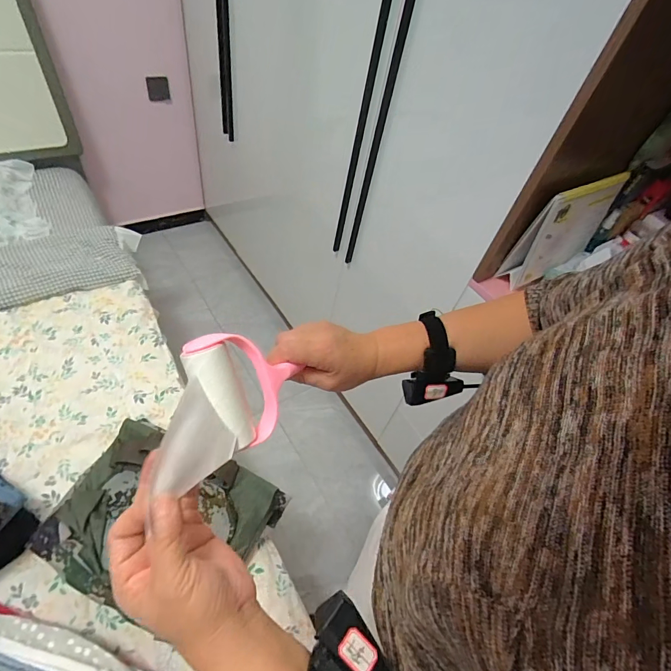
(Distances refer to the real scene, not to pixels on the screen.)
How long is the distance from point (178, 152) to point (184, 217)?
1.077 ft

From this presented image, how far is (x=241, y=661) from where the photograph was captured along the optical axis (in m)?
0.253

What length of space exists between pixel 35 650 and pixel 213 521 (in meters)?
0.289

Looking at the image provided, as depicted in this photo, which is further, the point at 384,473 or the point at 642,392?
the point at 384,473

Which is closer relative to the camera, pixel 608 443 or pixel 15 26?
pixel 608 443

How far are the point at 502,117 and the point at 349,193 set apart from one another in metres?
0.524

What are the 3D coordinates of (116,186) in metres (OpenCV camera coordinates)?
(-1.087, -0.739, 1.914)

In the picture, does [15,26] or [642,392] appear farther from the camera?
[15,26]

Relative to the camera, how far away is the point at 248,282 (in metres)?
1.938

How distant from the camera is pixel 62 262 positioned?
1.094 metres

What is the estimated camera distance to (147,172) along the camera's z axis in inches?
76.09

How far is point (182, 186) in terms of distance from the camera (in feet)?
6.658

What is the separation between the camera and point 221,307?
1810 millimetres

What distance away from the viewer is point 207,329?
1.740 meters

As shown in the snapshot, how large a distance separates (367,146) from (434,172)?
355 mm

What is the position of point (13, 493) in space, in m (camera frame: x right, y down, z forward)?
(-0.556, 0.273, 0.664)

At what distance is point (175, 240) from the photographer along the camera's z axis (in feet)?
6.629

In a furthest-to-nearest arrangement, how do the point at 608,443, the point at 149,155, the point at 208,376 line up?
1. the point at 149,155
2. the point at 208,376
3. the point at 608,443

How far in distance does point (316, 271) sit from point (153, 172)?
0.971m

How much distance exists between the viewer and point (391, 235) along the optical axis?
4.850ft

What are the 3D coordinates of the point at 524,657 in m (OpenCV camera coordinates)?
(0.081, 0.139, 0.166)

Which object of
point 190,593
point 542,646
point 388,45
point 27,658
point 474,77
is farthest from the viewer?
point 474,77

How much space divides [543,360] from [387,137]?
3.164 feet
